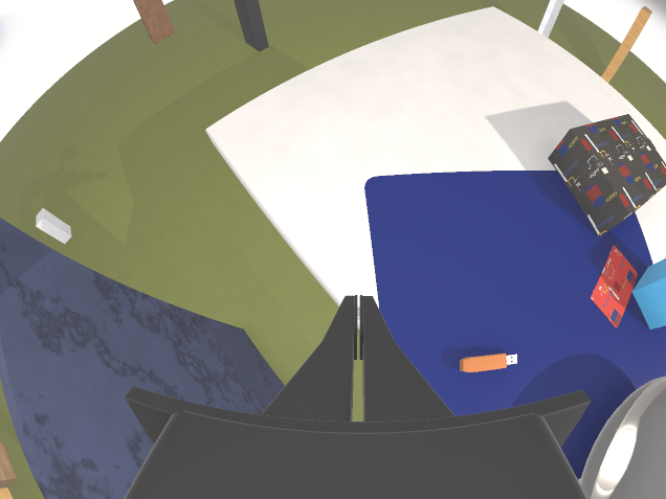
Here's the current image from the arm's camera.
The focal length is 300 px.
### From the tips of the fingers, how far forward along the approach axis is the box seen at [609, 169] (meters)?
It's 0.124 meters.

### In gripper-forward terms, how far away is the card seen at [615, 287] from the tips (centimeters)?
Still 9.4 centimeters.

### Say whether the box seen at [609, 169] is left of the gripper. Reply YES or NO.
NO

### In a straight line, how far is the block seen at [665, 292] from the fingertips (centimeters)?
Distance is 33.2 centimeters.

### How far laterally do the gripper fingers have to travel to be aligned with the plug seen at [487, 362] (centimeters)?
Roughly 10.4 centimeters to the right for the plug seen at [487, 362].

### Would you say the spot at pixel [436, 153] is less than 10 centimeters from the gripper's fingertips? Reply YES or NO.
NO

